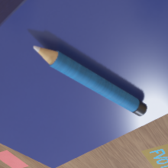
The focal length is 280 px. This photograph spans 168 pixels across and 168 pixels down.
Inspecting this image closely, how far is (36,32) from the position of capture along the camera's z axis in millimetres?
153

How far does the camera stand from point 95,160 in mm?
355

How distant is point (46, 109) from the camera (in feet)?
0.658

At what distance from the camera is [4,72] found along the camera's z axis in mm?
175
